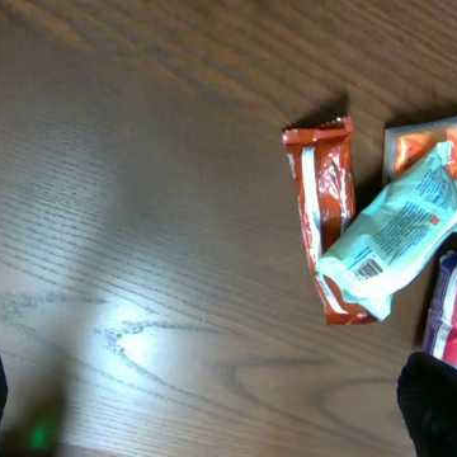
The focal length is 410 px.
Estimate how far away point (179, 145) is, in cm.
30.9
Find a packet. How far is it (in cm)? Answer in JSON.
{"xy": [382, 251], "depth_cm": 29.0}
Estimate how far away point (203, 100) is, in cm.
29.9
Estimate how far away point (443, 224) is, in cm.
28.7
